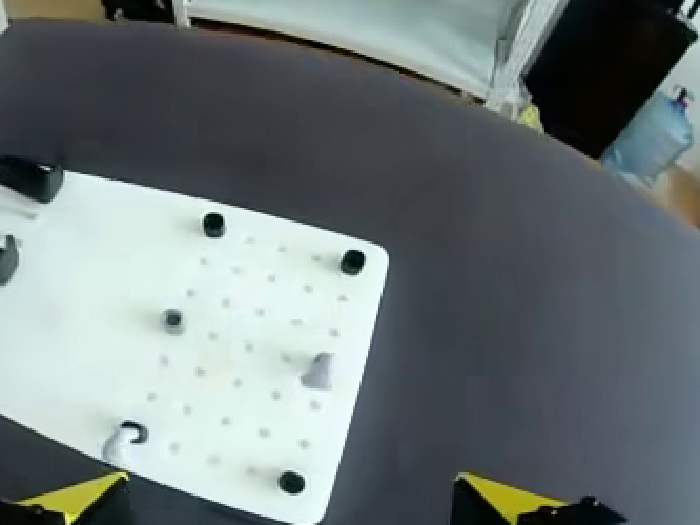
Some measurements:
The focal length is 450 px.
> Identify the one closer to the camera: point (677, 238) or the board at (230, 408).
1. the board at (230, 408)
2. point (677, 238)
1. the board at (230, 408)
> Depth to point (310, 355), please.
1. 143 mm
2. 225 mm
2. 225 mm
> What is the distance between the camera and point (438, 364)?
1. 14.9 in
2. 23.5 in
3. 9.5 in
3. 9.5 in
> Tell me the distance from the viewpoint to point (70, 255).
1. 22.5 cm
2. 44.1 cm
1. 22.5 cm
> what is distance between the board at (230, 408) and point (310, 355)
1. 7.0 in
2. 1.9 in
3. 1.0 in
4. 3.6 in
2. 1.9 in
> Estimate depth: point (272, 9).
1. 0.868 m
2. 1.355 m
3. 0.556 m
2. 1.355 m
